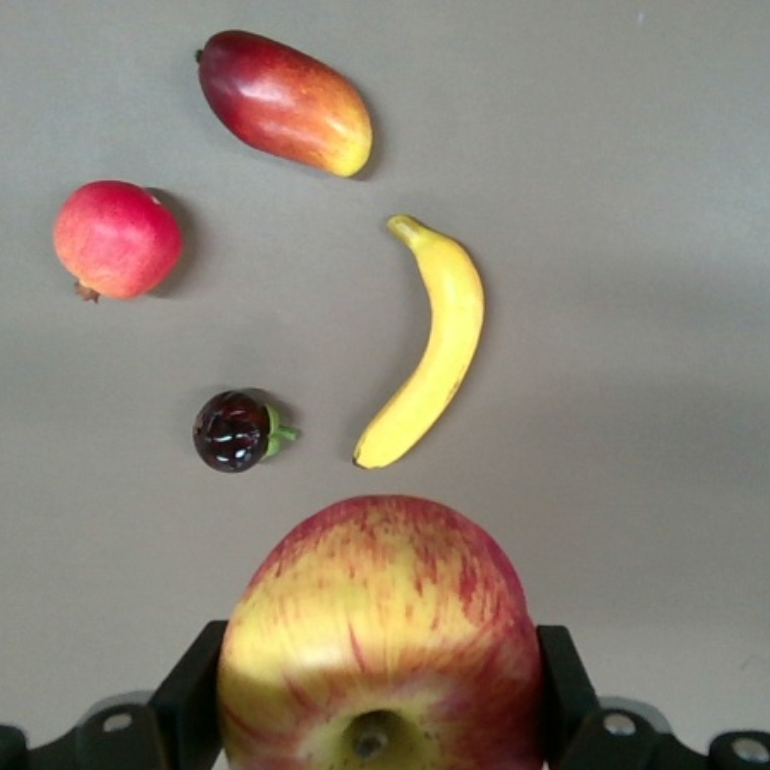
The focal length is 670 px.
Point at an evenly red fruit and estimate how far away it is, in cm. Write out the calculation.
Location: (116, 236)
Opposite edges: (64, 264), (168, 212)
Apparent size = √((168 - 64)² + (264 - 212)²) = 116 px
Physical size ≈ 7.7 cm
Depth = focal length · physical size / apparent size = 670 · 7.7 / 116 = 44.5 cm
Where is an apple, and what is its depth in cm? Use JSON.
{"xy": [378, 678], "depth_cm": 12.3}
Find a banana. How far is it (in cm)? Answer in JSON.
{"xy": [451, 279], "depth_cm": 46.5}
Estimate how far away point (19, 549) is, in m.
0.58
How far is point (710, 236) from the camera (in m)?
0.48
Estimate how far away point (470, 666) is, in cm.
12.6
